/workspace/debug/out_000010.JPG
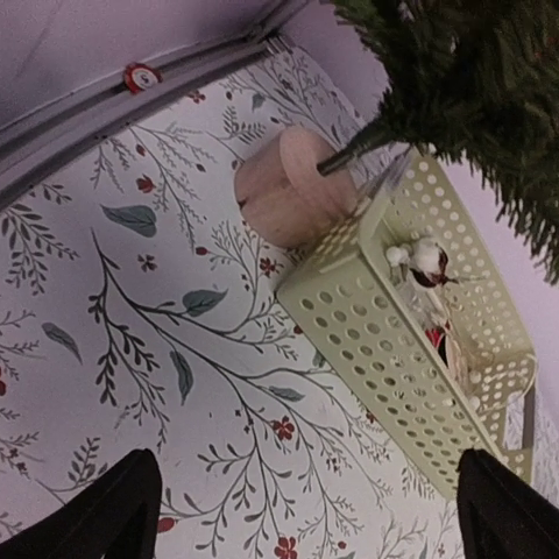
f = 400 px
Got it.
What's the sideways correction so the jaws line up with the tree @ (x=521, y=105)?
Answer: 83 mm right
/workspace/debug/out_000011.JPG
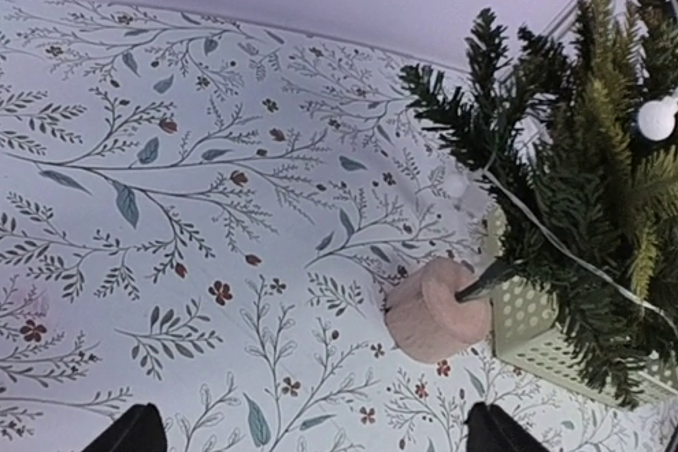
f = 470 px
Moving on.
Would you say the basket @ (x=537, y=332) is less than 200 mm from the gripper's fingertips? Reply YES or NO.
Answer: NO
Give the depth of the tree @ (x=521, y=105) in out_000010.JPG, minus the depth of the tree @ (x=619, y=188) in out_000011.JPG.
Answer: -48 mm
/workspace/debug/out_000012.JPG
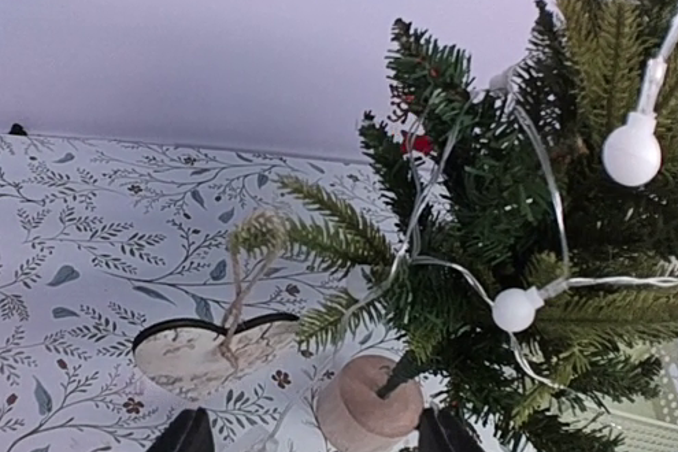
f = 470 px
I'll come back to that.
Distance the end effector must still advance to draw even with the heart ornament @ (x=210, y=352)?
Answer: 77 mm
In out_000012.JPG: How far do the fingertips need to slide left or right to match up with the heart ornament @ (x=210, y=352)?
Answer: 44 mm left
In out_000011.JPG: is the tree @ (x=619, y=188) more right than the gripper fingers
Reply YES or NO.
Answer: YES
